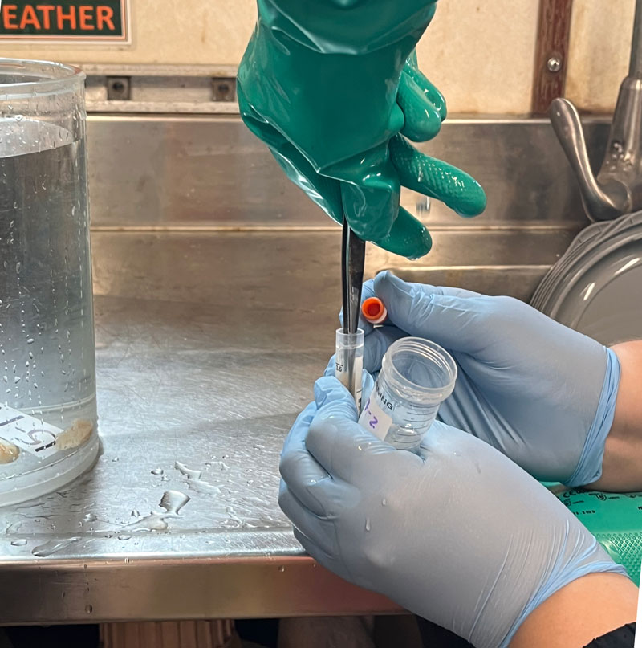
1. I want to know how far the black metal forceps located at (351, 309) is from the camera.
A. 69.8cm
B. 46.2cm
A
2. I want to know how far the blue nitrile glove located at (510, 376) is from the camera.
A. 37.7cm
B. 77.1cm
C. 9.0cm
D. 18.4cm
B
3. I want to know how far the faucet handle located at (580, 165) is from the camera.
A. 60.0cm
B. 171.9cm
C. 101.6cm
C
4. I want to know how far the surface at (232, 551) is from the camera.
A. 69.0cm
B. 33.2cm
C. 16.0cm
A
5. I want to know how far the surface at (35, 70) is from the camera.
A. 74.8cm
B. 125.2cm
A
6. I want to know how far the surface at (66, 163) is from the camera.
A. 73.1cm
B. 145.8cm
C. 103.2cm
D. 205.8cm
A
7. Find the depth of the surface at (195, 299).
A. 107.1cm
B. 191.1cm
A
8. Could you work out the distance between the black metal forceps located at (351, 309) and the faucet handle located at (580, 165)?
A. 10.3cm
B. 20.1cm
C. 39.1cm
C
